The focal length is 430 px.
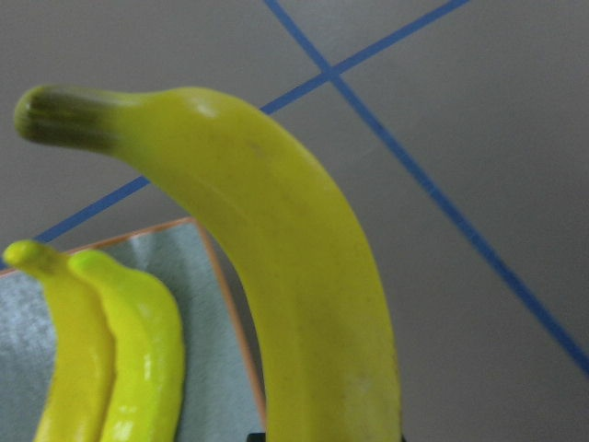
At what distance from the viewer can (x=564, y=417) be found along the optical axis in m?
0.274

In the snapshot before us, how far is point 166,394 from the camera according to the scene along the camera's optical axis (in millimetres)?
231

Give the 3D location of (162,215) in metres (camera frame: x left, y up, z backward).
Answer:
(0.105, 0.006, -0.339)

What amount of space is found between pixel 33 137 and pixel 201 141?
0.165 ft

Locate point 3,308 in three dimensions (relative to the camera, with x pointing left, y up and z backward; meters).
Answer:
(0.182, -0.053, -0.265)

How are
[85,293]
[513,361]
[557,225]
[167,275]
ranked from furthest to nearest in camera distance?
[557,225] > [513,361] > [167,275] > [85,293]

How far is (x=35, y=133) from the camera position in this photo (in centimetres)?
12.2

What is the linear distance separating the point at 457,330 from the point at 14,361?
28.8 centimetres

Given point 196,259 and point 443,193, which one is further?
point 443,193

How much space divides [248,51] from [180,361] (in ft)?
0.878

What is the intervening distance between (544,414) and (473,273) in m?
0.099

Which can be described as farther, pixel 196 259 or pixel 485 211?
pixel 485 211

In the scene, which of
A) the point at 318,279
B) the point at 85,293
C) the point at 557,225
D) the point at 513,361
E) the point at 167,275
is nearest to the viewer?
the point at 318,279

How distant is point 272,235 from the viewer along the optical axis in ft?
0.392

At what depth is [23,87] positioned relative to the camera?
38.9 cm

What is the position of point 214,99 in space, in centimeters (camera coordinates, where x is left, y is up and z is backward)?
(2.4, 3.6, -12.7)

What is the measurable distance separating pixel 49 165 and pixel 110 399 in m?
0.221

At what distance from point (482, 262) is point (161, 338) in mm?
223

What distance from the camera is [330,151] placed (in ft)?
1.117

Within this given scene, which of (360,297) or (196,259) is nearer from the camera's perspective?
(360,297)

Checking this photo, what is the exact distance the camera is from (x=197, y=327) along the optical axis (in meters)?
0.253

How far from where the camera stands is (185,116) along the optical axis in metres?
0.120

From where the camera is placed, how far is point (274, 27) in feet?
1.252
